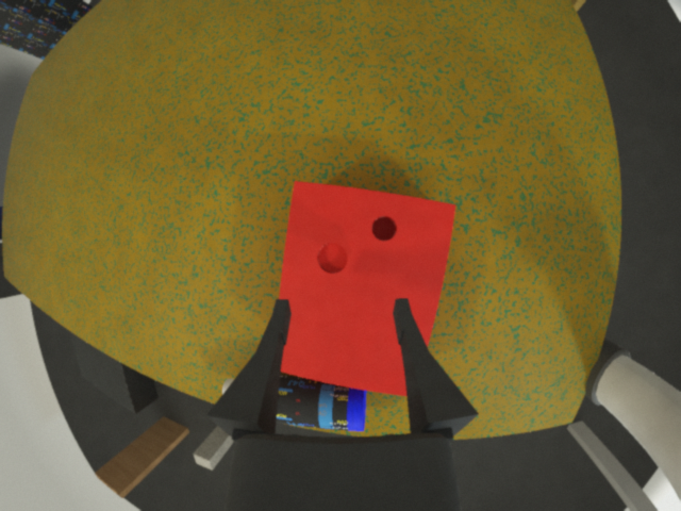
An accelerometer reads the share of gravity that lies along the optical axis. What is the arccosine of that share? Around 10°.
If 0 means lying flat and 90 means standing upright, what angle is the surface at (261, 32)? Around 0°.
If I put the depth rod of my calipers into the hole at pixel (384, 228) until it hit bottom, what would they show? Around 2 centimetres.
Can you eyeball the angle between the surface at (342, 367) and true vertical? Around 90°.
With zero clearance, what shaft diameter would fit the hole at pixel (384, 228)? Around 2 centimetres.
